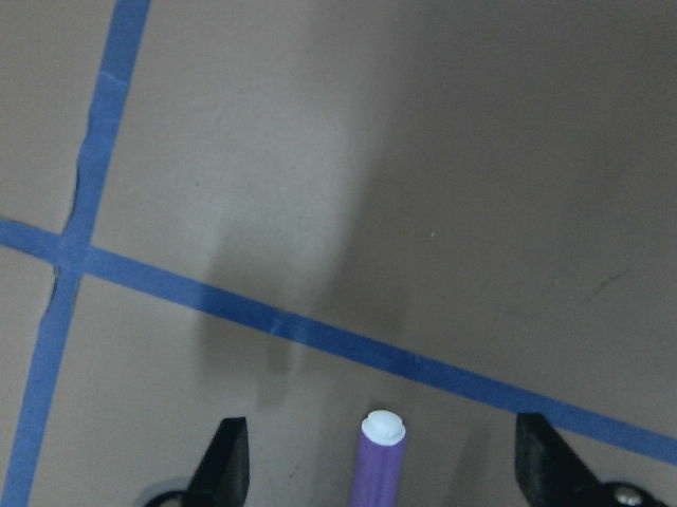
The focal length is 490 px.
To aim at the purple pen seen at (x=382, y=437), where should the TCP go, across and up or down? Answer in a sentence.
Getting the TCP in line with the purple pen seen at (x=382, y=437) takes 1mm right and 5mm down.
